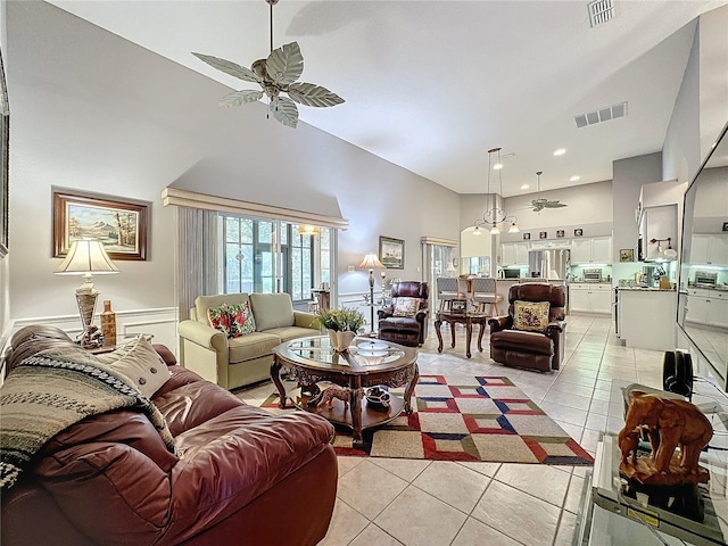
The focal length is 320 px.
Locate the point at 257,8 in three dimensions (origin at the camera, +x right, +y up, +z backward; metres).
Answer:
(-0.92, 2.28, -2.74)

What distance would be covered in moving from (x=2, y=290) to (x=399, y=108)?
448 centimetres

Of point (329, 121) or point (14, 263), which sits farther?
point (329, 121)

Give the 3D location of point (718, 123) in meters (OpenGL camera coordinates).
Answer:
(3.27, 1.38, -2.94)

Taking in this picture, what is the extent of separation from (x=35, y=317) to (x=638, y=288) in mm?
7544

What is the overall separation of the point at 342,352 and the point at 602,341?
5.12 m

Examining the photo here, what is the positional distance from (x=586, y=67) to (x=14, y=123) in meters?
5.55

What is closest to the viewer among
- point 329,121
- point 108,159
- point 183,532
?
point 183,532

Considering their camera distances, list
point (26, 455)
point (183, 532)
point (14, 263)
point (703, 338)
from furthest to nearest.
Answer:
point (14, 263), point (703, 338), point (183, 532), point (26, 455)

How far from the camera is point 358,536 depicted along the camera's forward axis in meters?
1.50

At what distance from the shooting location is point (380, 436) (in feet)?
7.86

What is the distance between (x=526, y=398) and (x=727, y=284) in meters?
2.06

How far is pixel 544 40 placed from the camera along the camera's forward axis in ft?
10.2

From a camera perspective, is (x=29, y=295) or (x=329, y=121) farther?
(x=329, y=121)

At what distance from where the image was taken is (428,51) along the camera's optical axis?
327 cm

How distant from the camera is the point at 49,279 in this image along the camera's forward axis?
2.81m

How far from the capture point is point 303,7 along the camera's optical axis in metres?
2.72

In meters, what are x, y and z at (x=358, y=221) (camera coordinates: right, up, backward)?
(-0.10, 0.97, -5.95)

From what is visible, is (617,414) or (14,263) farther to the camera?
(14,263)

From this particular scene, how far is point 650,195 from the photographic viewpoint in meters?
4.76

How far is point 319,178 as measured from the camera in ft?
17.1

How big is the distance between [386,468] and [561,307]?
3.23 m

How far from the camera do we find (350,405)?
2254 millimetres
